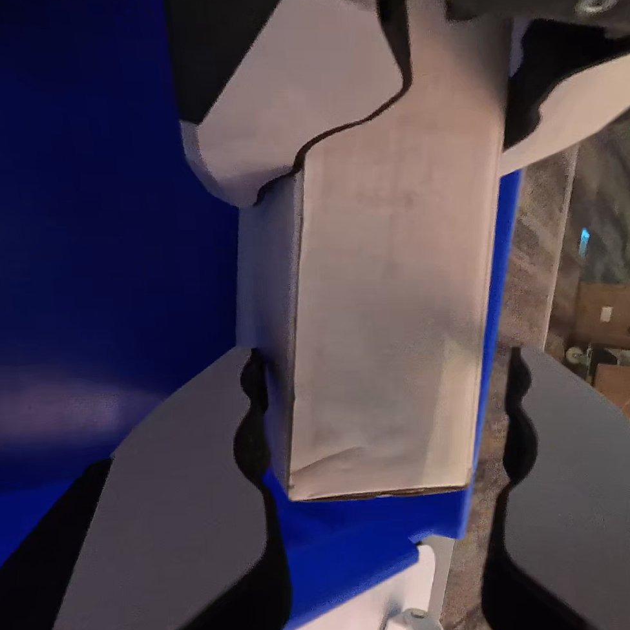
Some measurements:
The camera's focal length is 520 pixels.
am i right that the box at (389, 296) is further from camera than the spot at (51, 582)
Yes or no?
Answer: yes
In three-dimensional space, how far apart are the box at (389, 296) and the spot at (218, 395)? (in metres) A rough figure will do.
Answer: 0.05 m
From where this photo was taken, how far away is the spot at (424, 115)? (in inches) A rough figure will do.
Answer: 5 in
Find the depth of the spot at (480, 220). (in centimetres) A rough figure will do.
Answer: 13 cm
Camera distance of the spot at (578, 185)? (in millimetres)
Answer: 2765 mm
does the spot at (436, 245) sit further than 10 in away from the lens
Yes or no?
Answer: no
